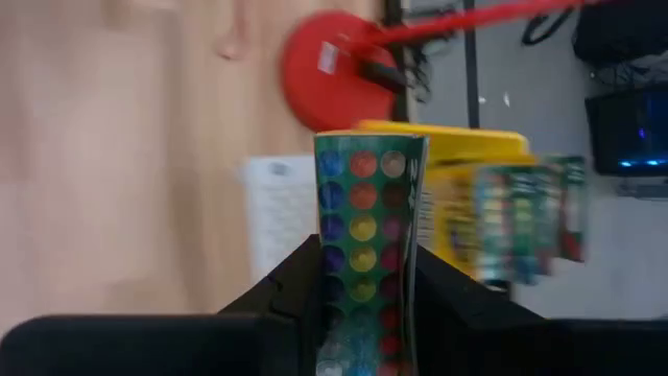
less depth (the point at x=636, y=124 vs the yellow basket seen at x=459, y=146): The yellow basket seen at x=459, y=146
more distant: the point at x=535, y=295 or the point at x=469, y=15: The point at x=535, y=295
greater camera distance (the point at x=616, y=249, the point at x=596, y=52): The point at x=616, y=249
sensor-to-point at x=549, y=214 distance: 0.22 metres
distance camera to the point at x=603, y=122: 1.85 metres
